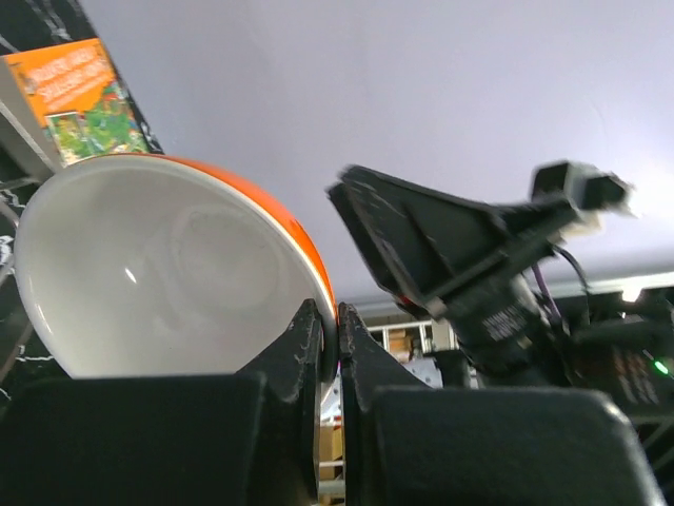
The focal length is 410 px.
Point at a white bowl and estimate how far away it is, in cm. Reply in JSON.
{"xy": [155, 271], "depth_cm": 15.7}
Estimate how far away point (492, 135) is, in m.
0.578
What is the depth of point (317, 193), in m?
0.645
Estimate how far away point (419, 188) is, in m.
0.222
